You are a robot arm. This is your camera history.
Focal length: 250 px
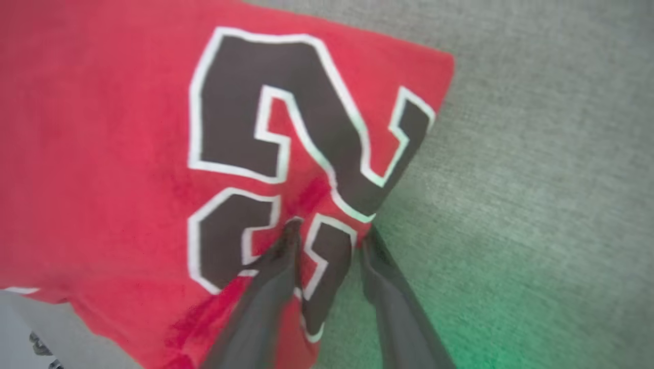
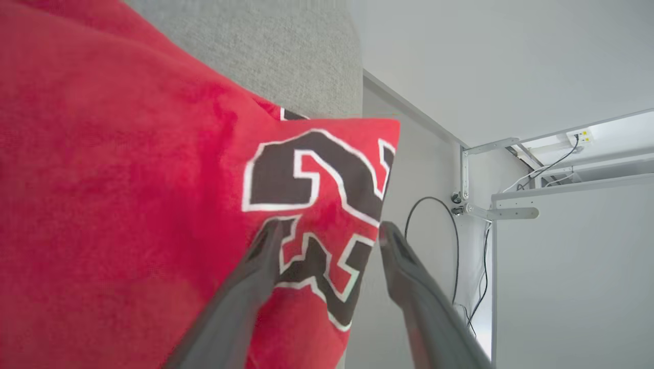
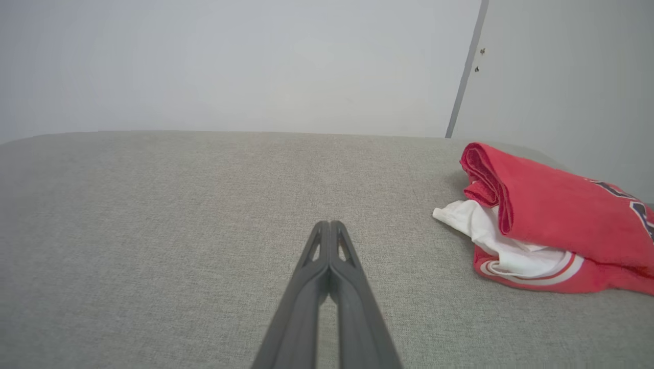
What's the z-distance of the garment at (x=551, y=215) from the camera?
The camera is 20.3 centimetres from the garment at (x=551, y=215).
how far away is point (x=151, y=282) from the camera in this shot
Depth: 19.7 centimetres.
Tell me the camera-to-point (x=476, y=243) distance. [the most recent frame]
Point (x=476, y=243) sits about 21.2 centimetres away.
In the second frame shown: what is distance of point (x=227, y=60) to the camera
17.9 centimetres from the camera.
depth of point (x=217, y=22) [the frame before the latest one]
Roughly 17.9 centimetres.
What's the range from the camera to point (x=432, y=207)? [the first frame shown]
8.3 centimetres from the camera.
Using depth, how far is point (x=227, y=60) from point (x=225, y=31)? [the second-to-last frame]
Straight line: 2.3 centimetres.
